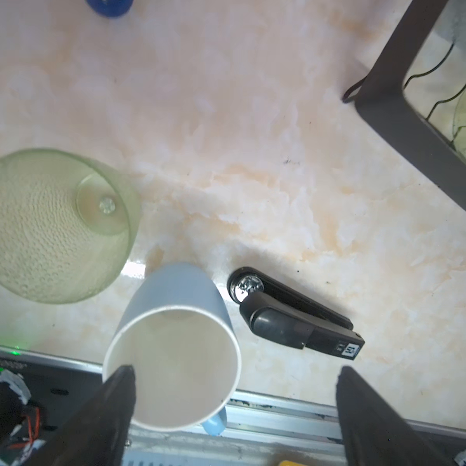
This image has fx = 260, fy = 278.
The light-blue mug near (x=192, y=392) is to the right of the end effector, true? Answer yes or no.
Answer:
No
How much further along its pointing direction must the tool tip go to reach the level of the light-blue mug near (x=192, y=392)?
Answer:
2.1 in
